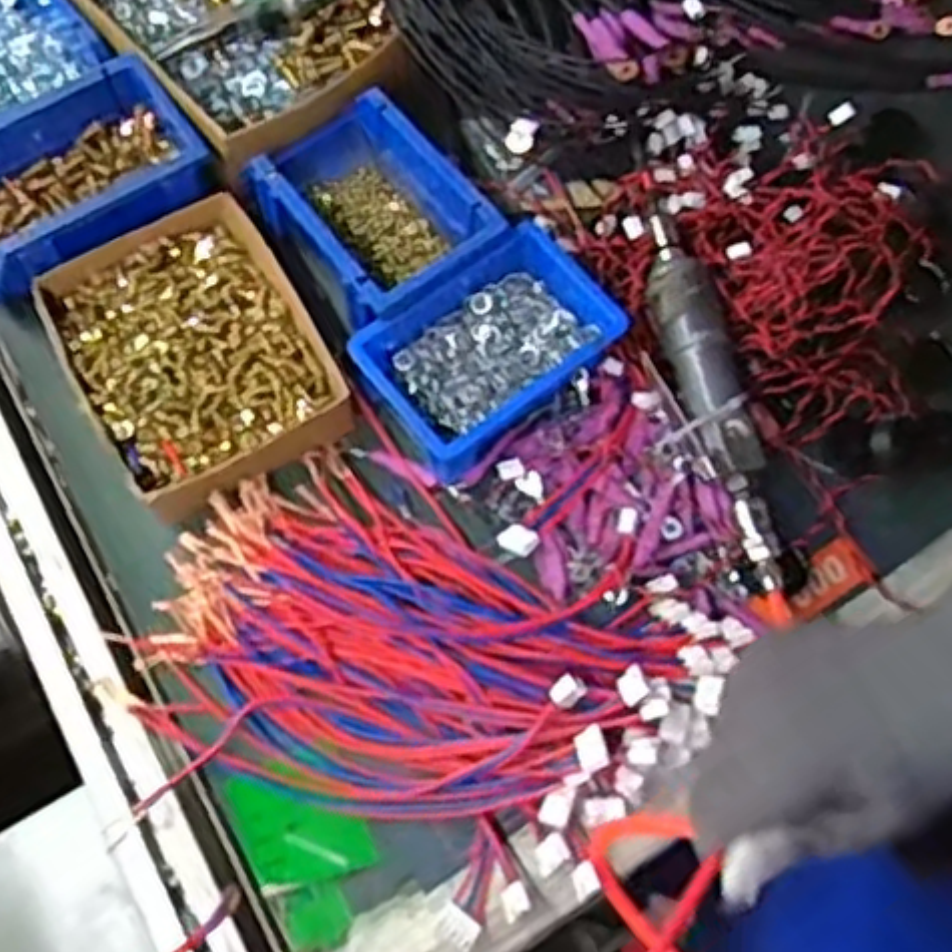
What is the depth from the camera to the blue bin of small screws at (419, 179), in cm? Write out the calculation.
Edges: (321, 127), (433, 287)
Physical span across the line of sight ~ 12.6 cm
Span in the image = sqrt((433 - 321)**2 + (287 - 127)**2) = 195 px
Focal length ~ 1120 px
Depth = focal length * physical span / span in the image = 1120 * 12.6 / 195 = 72.4 cm
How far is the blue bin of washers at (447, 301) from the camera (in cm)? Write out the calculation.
Edges: (394, 423), (577, 262)
Physical span across the line of sight ~ 15.0 cm
Span in the image = sqrt((577 - 394)**2 + (423 - 262)**2) = 244 px
Depth = focal length * physical span / span in the image = 1120 * 15.0 / 244 = 68.9 cm
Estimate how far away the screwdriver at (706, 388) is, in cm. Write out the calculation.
Edges: (651, 226), (785, 585)
Physical span across the line of sight ~ 23.3 cm
Span in the image = sqrt((785 - 651)**2 + (585 - 226)**2) = 383 px
Depth = focal length * physical span / span in the image = 1120 * 23.3 / 383 = 68.1 cm
